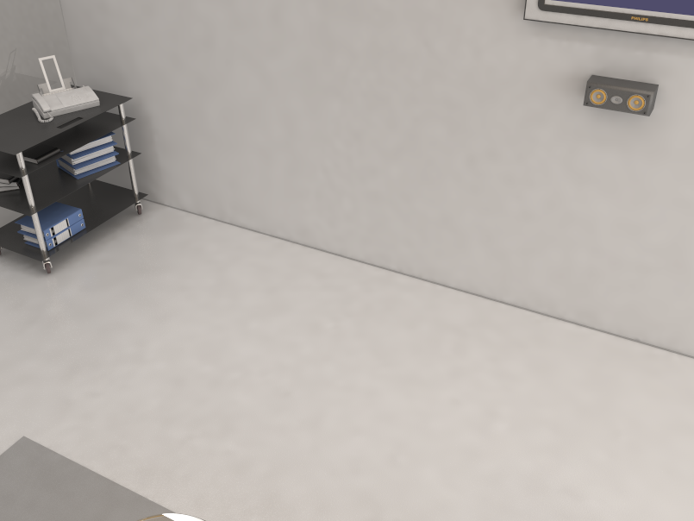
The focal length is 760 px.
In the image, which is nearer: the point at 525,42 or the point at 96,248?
the point at 525,42

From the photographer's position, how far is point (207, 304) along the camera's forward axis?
451 centimetres

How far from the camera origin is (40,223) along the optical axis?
15.6ft

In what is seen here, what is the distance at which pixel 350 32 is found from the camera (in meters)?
4.12

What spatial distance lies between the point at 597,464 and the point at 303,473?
1.32 meters

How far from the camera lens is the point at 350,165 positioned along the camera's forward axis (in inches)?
179

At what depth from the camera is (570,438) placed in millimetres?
3613

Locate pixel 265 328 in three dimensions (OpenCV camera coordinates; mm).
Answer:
(-458, 381, 4318)

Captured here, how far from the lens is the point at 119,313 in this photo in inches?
175

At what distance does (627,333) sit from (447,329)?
3.19 feet

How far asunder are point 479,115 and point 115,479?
252cm

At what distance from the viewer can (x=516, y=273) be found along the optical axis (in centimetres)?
437

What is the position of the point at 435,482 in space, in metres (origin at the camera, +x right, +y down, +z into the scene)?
(0.39, 0.97, 3.40)

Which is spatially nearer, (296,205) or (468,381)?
(468,381)

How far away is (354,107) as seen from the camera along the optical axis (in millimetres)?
4339

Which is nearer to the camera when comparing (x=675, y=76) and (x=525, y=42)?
(x=675, y=76)

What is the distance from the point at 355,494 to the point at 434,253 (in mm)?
1693

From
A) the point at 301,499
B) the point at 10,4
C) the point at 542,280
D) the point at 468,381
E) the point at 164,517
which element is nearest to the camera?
the point at 164,517

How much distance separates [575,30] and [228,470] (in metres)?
2.57

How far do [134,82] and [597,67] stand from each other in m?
3.01

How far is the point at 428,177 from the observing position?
4.33m

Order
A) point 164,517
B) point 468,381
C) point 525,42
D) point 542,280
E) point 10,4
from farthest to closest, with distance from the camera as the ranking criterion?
point 10,4
point 542,280
point 468,381
point 525,42
point 164,517

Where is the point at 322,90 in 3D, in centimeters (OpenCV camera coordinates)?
(-14, -98, 439)
